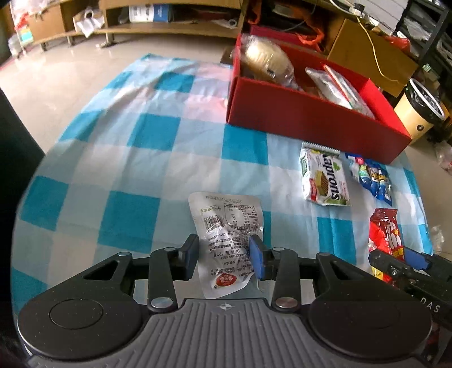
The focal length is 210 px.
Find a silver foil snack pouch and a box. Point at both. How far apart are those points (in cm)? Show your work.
Silver foil snack pouch: at (226, 235), depth ≈ 15.2 cm
Box: at (310, 113), depth ≈ 22.4 cm
Offset across the image ≈ 16.0 cm
Depth offset = 22.4 - 15.2 = 7.2 cm
Total distance = sqrt(offset across the image^2 + depth offset^2) = sqrt(16.0^2 + 7.2^2) = 17.5 cm
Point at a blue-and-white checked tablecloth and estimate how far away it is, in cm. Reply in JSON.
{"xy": [126, 158], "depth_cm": 21.1}
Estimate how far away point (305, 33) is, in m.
0.677
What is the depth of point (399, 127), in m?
0.244
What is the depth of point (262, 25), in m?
0.683
